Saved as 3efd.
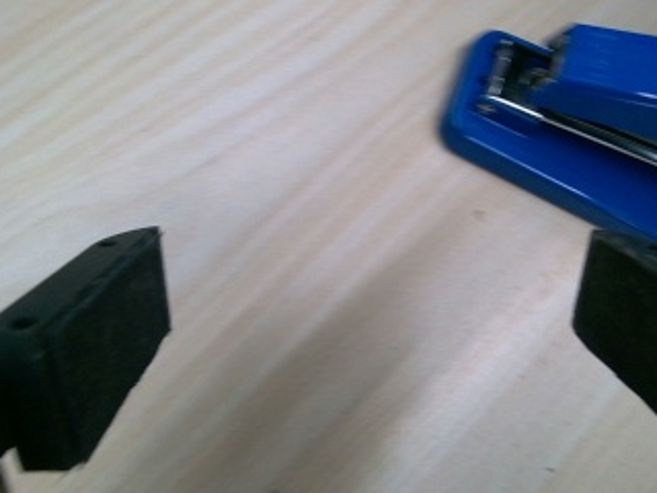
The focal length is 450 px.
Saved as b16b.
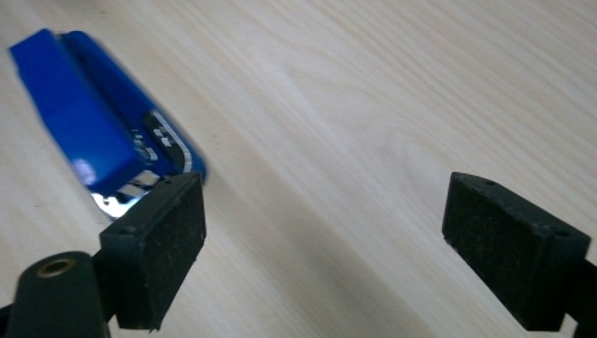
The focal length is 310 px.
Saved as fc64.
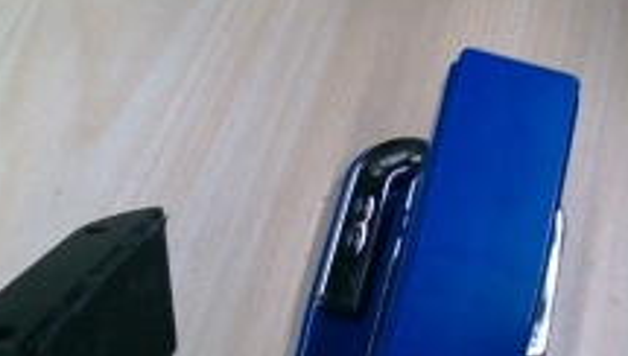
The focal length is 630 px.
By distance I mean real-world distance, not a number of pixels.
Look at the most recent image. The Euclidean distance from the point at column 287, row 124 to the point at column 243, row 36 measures 0.031 m.
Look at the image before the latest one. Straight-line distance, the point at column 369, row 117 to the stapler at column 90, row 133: 0.146 m.
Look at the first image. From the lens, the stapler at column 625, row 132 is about 0.146 m away.
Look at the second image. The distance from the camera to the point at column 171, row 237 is 0.075 m.
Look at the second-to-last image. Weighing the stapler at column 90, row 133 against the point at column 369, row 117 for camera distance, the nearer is the stapler at column 90, row 133.
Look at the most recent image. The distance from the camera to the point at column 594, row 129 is 0.176 m.
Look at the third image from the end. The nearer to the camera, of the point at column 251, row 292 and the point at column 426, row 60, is the point at column 251, row 292.
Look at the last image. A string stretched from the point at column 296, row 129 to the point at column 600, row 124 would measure 0.087 m.
